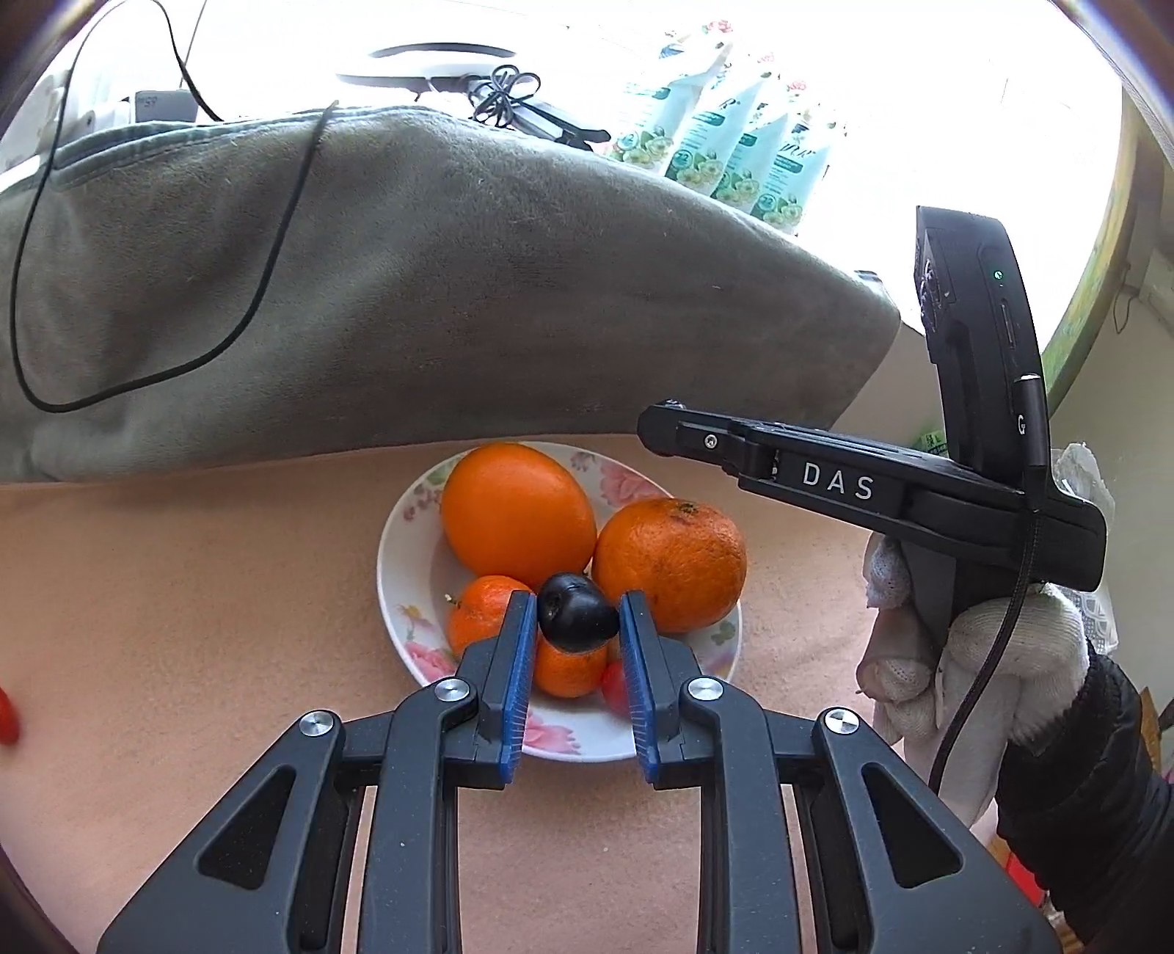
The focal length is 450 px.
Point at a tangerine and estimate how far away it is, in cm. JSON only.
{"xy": [679, 551], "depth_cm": 18.0}
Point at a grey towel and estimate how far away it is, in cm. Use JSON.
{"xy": [467, 279], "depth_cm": 18.1}
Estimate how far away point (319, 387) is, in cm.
18.1
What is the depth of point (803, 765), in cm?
6.2
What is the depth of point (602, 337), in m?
0.25
